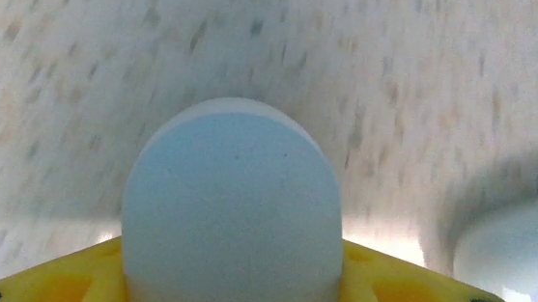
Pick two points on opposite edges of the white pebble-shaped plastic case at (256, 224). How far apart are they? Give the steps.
Real span ≈ 3.8 cm
Opposite edges: (123, 224), (340, 224)
Apparent span = 340 − 123 = 217 px
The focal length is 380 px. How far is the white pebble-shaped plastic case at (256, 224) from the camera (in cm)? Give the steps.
Depth = focal length × real span ÷ apparent span = 380 × 3.8 ÷ 217 = 6.7 cm
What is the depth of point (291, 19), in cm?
9.2
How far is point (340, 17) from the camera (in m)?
0.092
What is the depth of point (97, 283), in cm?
6.5
